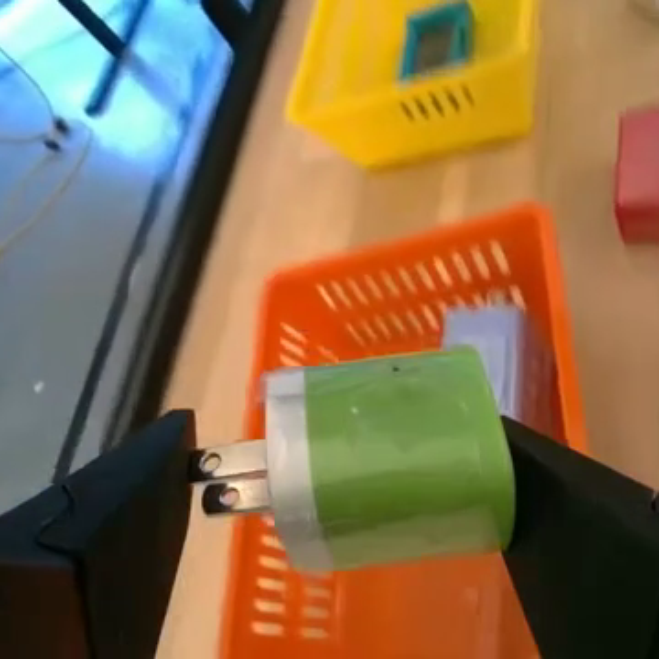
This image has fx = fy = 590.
Prompt: After the wrist spins the camera 360 degrees about its viewing axis, where does the teal block seen at (x=438, y=37) appear, right or left?
Response: right

Prompt: For the teal block seen at (x=438, y=37) to come late in a sideways sweep across the picture, which side should the sweep start on, right or left?
Response: left

